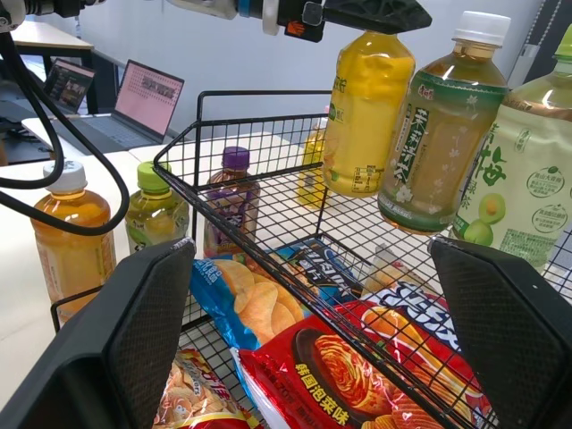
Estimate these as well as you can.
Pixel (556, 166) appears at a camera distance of 18.4cm.
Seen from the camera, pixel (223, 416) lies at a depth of 23.1cm.
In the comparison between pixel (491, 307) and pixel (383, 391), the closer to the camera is pixel (491, 307).
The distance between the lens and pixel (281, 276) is 16.5cm.
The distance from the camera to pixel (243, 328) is 27.4cm.
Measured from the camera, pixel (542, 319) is 6.1cm away.
